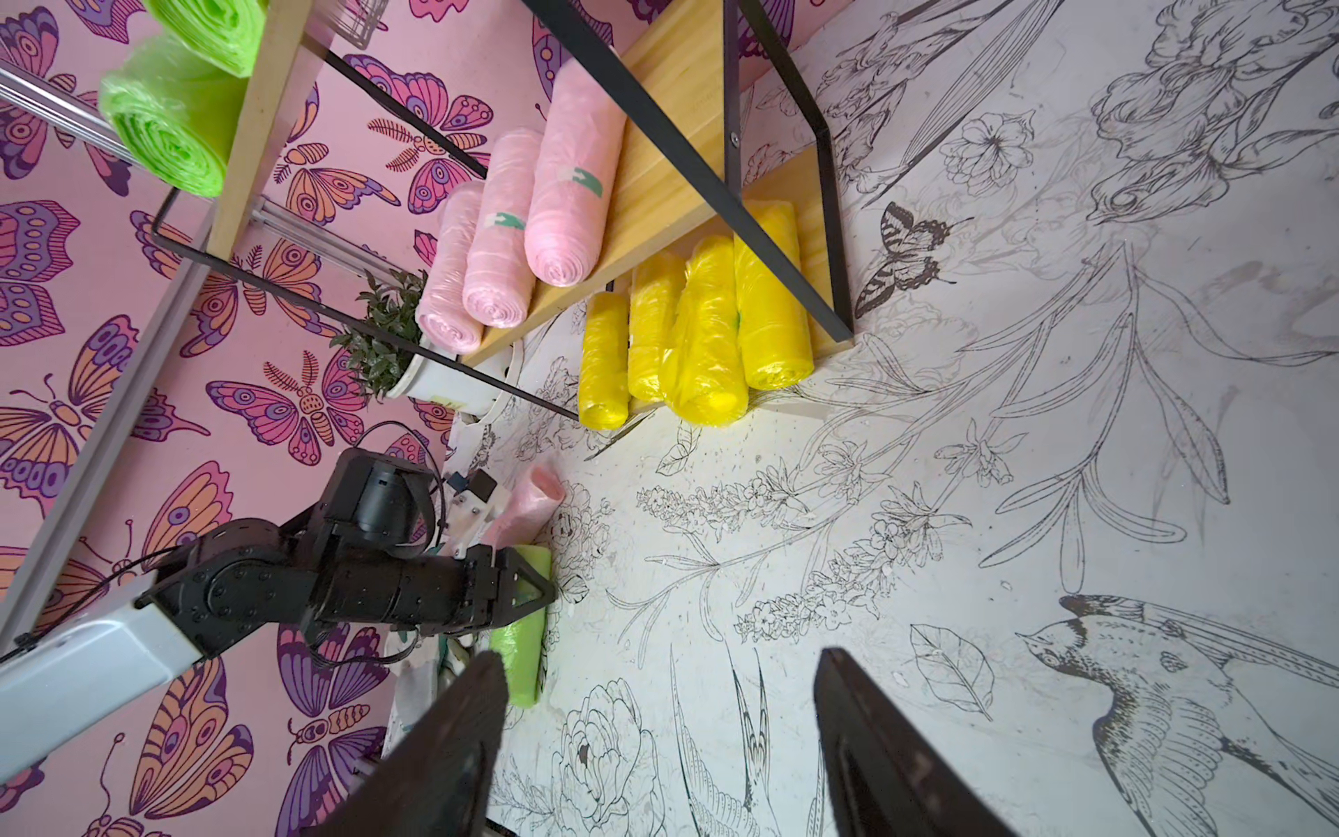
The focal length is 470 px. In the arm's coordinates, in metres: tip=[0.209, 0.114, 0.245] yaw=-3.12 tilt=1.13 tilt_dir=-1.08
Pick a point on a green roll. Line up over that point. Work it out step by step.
Green roll: at (169, 100)
Where the gripper would land: (977, 676)
Error right in the picture: about -0.184 m
Error up in the picture: about 0.221 m
Picture right, in the arm's axes = (cos(yaw), sin(yaw)) = (cos(-3.12), sin(-3.12)) = (-1.000, -0.022)
Picture up, in the arm's axes = (-sin(yaw), cos(yaw)) = (0.022, -1.000)
Move = error right * picture right + error up * picture up = -0.184 * (-1.000, -0.022) + 0.221 * (0.022, -1.000) = (0.189, -0.217) m
New position = tip + move = (0.209, 0.114) + (0.189, -0.217) = (0.398, -0.103) m
Length of the move = sqrt(0.189^2 + (-0.217)^2) = 0.288 m
Lined up already (within 0.02 m)? 0.288 >= 0.02, so no
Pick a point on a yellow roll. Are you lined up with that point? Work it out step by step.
Yellow roll: at (774, 318)
Where the gripper would land: (977, 676)
Error right in the picture: about -0.060 m
Error up in the picture: about 0.218 m
Picture right, in the arm's axes = (cos(yaw), sin(yaw)) = (cos(-3.12), sin(-3.12)) = (-1.000, -0.022)
Picture up, in the arm's axes = (-sin(yaw), cos(yaw)) = (0.022, -1.000)
Move = error right * picture right + error up * picture up = -0.060 * (-1.000, -0.022) + 0.218 * (0.022, -1.000) = (0.065, -0.217) m
New position = tip + move = (0.209, 0.114) + (0.065, -0.217) = (0.274, -0.103) m
Length of the move = sqrt(0.065^2 + (-0.217)^2) = 0.227 m
Lined up (within 0.02 m)? 0.227 >= 0.02, so no
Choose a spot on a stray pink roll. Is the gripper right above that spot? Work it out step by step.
Stray pink roll: at (453, 329)
Where the gripper would land: (977, 676)
Error right in the picture: about -0.258 m
Error up in the picture: about 0.227 m
Picture right, in the arm's axes = (cos(yaw), sin(yaw)) = (cos(-3.12), sin(-3.12)) = (-1.000, -0.022)
Picture up, in the arm's axes = (-sin(yaw), cos(yaw)) = (0.022, -1.000)
Move = error right * picture right + error up * picture up = -0.258 * (-1.000, -0.022) + 0.227 * (0.022, -1.000) = (0.263, -0.221) m
New position = tip + move = (0.209, 0.114) + (0.263, -0.221) = (0.472, -0.107) m
Length of the move = sqrt(0.263^2 + (-0.221)^2) = 0.344 m
Lined up (within 0.02 m)? 0.344 >= 0.02, so no
